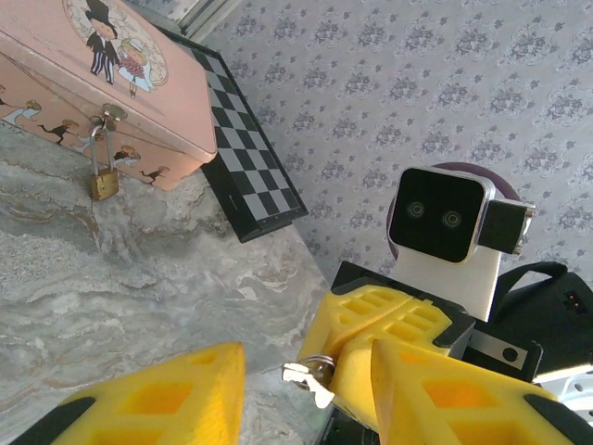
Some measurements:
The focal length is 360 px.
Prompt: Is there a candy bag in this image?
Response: no

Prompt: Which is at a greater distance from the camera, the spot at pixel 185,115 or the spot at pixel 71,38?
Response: spot at pixel 185,115

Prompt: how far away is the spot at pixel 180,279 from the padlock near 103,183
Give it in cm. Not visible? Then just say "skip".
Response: 13.0

